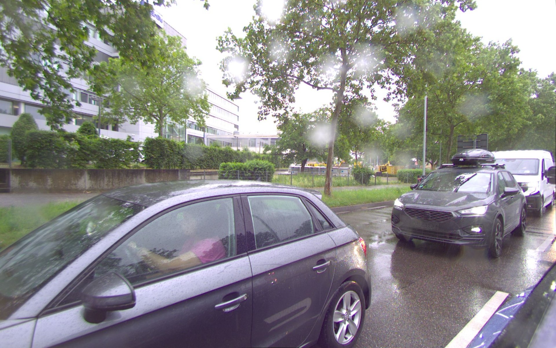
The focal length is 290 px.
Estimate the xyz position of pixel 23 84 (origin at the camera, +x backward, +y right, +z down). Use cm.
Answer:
(-684, -596, -196)

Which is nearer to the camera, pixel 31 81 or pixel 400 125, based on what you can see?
pixel 31 81

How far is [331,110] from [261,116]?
4.73 m

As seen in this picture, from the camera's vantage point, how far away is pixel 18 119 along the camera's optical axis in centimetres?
1425

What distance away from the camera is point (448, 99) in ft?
85.9

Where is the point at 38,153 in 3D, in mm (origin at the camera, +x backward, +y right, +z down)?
(-13874, -11390, -814)

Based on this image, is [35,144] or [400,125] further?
[400,125]

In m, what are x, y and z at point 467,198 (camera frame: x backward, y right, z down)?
(-5.29, 3.56, 0.49)

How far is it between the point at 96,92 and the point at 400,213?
920cm

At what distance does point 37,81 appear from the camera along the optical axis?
7256mm

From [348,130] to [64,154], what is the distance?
48.5 ft

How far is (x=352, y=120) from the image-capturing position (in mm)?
15435

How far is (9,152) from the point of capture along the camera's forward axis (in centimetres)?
1320

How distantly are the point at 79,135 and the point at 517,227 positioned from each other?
69.3ft

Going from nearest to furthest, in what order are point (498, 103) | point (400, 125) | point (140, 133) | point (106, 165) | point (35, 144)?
point (35, 144) < point (106, 165) < point (498, 103) < point (400, 125) < point (140, 133)

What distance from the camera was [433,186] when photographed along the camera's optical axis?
650cm

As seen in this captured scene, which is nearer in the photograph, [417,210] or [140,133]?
[417,210]

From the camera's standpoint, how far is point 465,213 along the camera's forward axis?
5049 mm

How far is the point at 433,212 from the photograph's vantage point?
17.3ft

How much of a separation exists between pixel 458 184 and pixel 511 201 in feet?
4.84

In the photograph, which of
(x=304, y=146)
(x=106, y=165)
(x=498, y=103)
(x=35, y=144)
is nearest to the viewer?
(x=35, y=144)

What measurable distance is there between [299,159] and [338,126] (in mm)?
21305

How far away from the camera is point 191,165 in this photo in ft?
71.0
